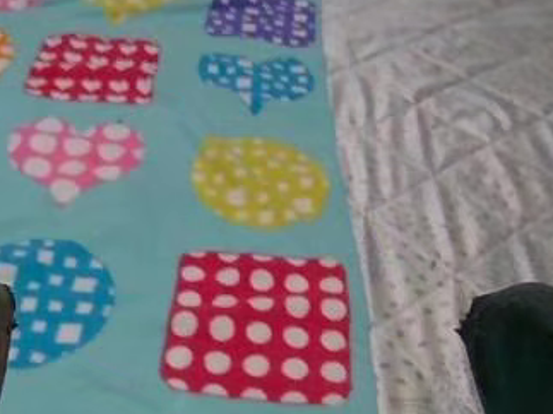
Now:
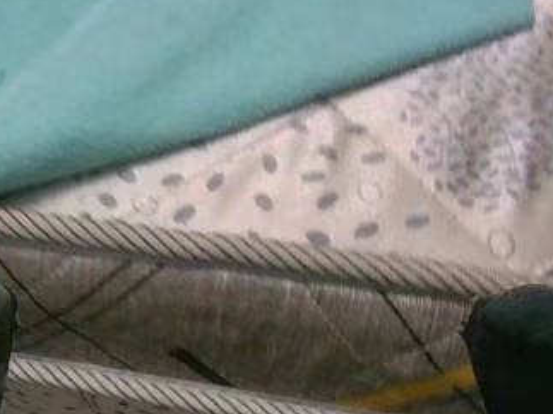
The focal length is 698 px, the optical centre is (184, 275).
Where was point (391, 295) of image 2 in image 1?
out of view
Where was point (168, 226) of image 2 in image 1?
out of view
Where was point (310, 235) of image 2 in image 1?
out of view
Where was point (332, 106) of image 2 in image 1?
out of view
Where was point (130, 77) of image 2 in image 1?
out of view
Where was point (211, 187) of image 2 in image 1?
out of view
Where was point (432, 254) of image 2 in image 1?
out of view
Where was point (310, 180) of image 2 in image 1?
out of view
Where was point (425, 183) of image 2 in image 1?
out of view
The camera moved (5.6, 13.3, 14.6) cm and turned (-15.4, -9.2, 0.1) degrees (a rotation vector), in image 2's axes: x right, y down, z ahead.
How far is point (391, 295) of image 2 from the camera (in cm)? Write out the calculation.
In image 1: out of view, so can't triangulate
Depth ~ 22.3 cm
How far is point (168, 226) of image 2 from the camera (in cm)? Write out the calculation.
In image 1: out of view, so can't triangulate
Depth ~ 23.9 cm
